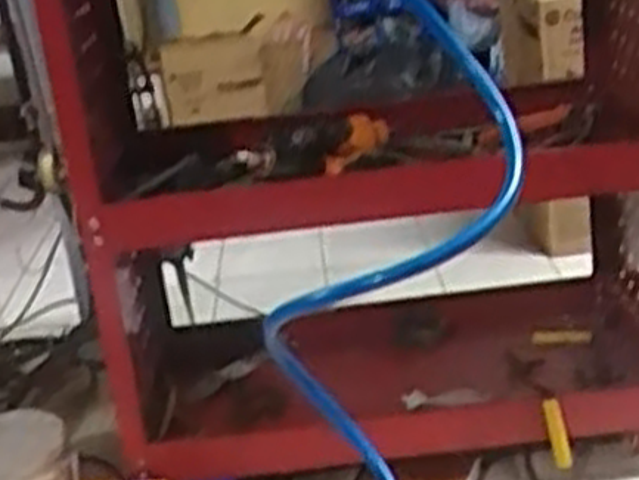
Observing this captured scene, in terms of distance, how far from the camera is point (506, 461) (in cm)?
134.9

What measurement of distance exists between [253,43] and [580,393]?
3.989 feet

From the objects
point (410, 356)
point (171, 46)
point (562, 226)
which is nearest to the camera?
point (410, 356)

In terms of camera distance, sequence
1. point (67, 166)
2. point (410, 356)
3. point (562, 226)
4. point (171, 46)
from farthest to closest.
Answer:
point (171, 46)
point (562, 226)
point (410, 356)
point (67, 166)

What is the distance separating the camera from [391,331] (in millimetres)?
1508

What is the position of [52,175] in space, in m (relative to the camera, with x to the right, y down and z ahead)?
(-0.282, -0.069, 1.195)

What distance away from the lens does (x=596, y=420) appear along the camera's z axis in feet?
4.340

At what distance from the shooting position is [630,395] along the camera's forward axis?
1.303 meters

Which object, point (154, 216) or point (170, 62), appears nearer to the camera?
point (154, 216)

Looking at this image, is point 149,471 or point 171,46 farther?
point 171,46

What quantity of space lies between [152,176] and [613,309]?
24.51 inches

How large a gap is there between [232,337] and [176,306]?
0.387 ft

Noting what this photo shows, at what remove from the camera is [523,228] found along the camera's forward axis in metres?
2.015

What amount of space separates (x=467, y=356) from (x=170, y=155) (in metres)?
0.465

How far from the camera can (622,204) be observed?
1.390 meters

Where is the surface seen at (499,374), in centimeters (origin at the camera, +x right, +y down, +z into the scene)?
(23.7, 17.7, 148.9)

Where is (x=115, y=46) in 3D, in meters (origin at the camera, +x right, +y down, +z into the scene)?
(-0.246, -0.233, 1.365)

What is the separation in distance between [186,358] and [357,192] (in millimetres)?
440

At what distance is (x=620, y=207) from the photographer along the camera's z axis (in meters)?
1.395

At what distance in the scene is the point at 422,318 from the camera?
1501 mm

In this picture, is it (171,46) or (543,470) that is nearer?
(543,470)

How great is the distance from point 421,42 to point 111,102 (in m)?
0.935

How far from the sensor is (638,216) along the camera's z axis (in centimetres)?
136.3
